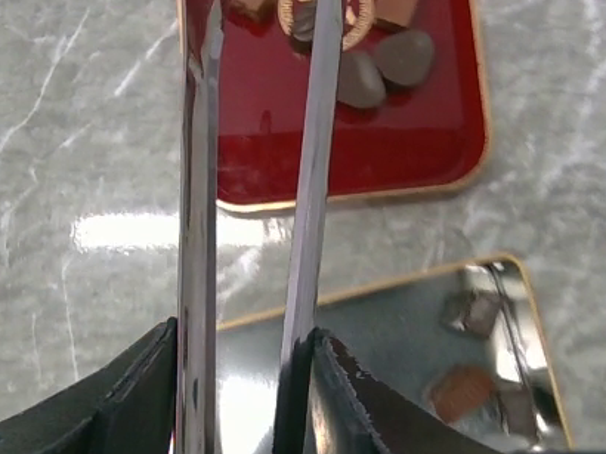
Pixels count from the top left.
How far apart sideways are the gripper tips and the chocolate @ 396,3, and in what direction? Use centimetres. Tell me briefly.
Close to 7.5 cm right.
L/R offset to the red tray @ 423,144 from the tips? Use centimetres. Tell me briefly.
It comes to 9.4 cm right.
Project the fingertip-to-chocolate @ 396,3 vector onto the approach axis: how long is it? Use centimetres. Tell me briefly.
Something like 24.3 cm.
